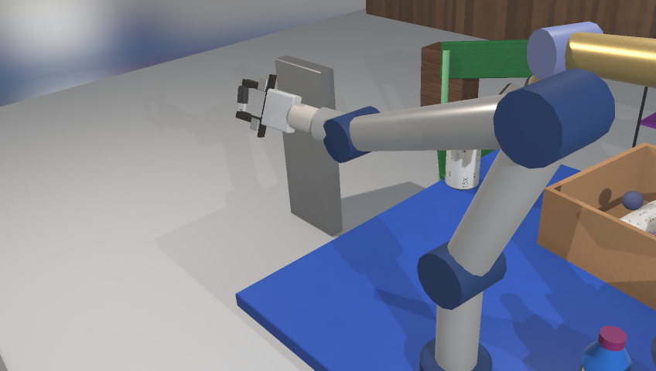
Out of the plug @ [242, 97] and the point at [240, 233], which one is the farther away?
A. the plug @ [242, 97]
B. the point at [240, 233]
B

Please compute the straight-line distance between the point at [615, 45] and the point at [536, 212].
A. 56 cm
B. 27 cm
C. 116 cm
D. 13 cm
A

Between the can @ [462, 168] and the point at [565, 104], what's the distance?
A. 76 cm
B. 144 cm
A

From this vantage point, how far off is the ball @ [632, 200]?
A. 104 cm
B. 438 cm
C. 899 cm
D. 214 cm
A

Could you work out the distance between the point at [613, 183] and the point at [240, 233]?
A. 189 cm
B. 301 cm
A

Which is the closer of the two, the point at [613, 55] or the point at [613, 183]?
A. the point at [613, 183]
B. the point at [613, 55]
B

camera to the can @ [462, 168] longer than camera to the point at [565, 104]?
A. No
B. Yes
B

